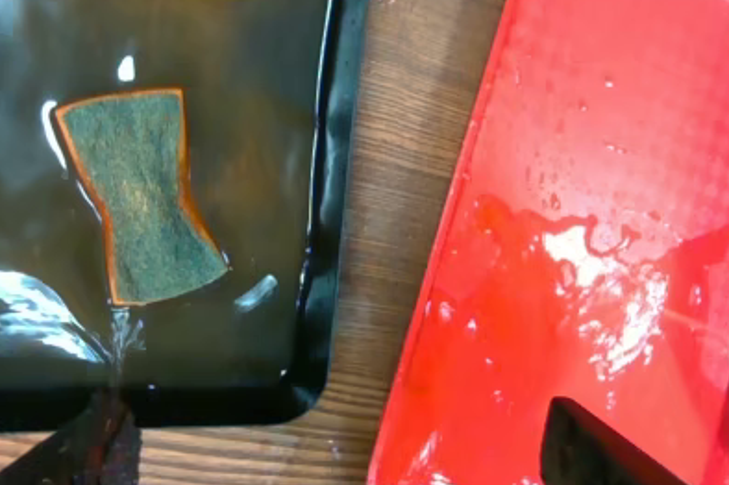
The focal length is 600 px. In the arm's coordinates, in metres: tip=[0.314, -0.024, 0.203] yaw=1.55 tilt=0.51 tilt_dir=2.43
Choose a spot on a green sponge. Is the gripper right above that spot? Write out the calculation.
Green sponge: pixel (123, 130)
Spot straight below the gripper: (195, 264)
Gap right in the image ≈ -0.030 m
Gap up in the image ≈ 0.059 m
Image right, in the arm's axes = (cos(yaw), sin(yaw)) = (cos(1.55), sin(1.55)) = (0.021, 1.000)
Image up, in the arm's axes = (-sin(yaw), cos(yaw)) = (-1.000, 0.021)
Move = gap right · image right + gap up · image up = -0.030 · (0.021, 1.000) + 0.059 · (-1.000, 0.021) = (-0.060, -0.029) m
Goal = tip + move = (0.314, -0.024) + (-0.060, -0.029) = (0.254, -0.053) m
Length of the move = √((-0.060)² + (-0.029)²) = 0.067 m
Lined up (within 0.02 m)? 0.067 ≥ 0.02, so no
